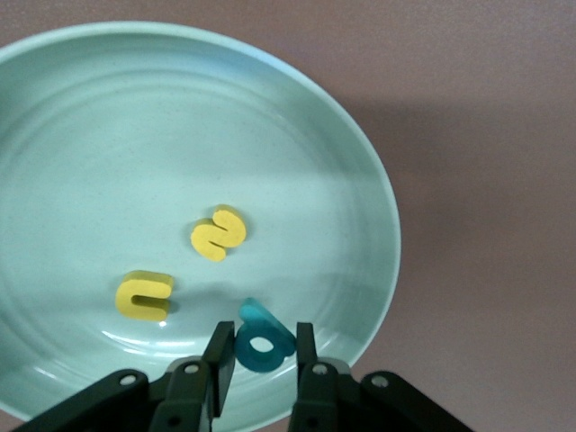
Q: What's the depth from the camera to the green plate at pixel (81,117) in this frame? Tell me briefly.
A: Roughly 13.3 centimeters.
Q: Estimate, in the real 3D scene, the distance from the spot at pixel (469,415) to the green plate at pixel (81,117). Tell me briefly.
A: Straight line: 30.6 centimeters.
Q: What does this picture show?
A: A black two-fingered gripper is at a blue-green piece shaped like a 6 or 9, in a pale green dish that also holds two yellow curved pieces, on a brownish surface.
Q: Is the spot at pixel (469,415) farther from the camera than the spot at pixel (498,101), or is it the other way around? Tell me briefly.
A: It's the spot at pixel (469,415).
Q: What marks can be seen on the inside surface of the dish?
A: Faint curved rings run around the inside of the dish.
